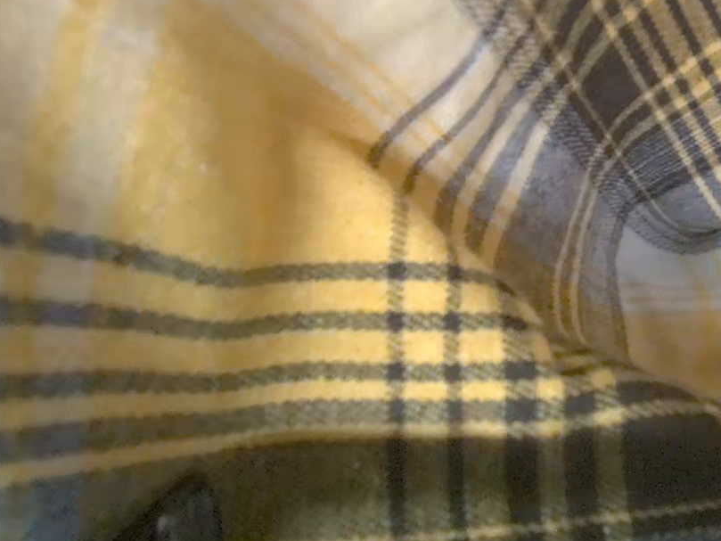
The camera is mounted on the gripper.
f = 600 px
Estimate the distance between the camera and the yellow plaid shirt at (486, 97). Roughly is fine. If something is missing from the image, reply 'missing'.
Answer: 133 mm
